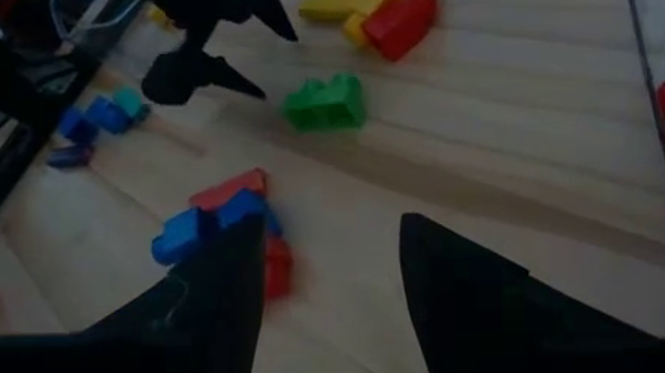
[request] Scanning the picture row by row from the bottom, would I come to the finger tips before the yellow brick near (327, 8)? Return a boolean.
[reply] True
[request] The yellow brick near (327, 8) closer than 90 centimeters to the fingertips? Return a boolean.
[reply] True
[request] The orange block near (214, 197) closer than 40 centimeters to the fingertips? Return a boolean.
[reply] True
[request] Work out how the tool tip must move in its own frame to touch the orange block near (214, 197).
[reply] Left by 7.8 centimeters, down by 13.6 centimeters and forward by 29.4 centimeters
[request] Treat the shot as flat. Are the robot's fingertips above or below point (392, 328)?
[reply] Above
